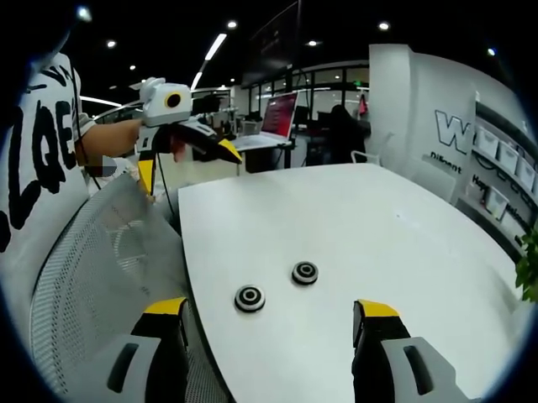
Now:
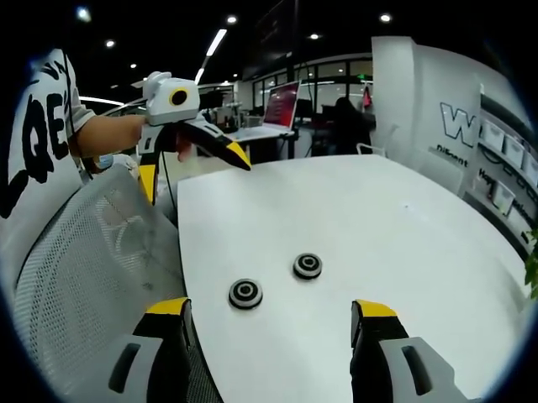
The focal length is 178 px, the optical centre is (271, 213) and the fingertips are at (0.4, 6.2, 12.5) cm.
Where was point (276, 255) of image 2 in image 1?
[274, 261]
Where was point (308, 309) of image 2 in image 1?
[307, 312]
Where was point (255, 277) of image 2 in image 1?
[257, 283]
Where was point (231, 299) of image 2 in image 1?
[237, 303]
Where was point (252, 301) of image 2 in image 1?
[256, 305]
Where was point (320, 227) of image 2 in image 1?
[316, 235]
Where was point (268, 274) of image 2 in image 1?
[268, 280]
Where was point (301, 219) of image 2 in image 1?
[298, 228]
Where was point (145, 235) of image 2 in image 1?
[145, 239]
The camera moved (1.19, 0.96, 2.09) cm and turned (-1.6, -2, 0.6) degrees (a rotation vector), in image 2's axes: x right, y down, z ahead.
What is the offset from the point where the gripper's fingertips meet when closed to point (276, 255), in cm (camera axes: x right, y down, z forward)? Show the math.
In image 1: (274, 261)
Lens distortion: small
With the camera's turn undone = (274, 261) rotated by (1.6, 2, -0.6) degrees = (281, 256)
Shift in x = 281 - 276 = 5 px, too small to triangulate
Depth by eye ≈ 28.2 cm
Right of the camera = (x - centre x) · depth / focal length = (276 - 271) · 28.2 / 178 = 0.8 cm
Down from the camera = (y - centre y) · depth / focal length = (255 - 213) · 28.2 / 178 = 6.7 cm
Offset = (right, down, depth) - fingertips = (0.8, 6.7, 28.2) - (0.4, 6.2, 12.5) = (0.4, 0.5, 15.7) cm
Is that point where the fingertips would close? no
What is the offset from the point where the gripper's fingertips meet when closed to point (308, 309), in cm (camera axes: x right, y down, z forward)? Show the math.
In image 1: (307, 312)
Lens distortion: too large to triangulate
Depth by eye ≈ 20.2 cm
Right of the camera ≈ 4.9 cm
Down from the camera ≈ 12.3 cm
Offset = (right, down, depth) - fingertips = (4.9, 12.3, 20.2) - (0.4, 6.2, 12.5) = (4.5, 6.1, 7.7) cm
Is that point where the fingertips would close? no
